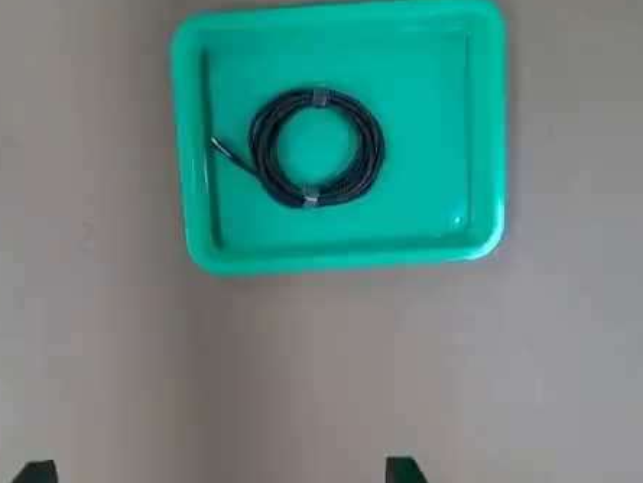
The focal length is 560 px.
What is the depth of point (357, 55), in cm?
58.6
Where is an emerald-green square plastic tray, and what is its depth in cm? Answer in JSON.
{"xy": [421, 60], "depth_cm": 58.5}
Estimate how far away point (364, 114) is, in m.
0.583
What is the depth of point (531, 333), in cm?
62.5
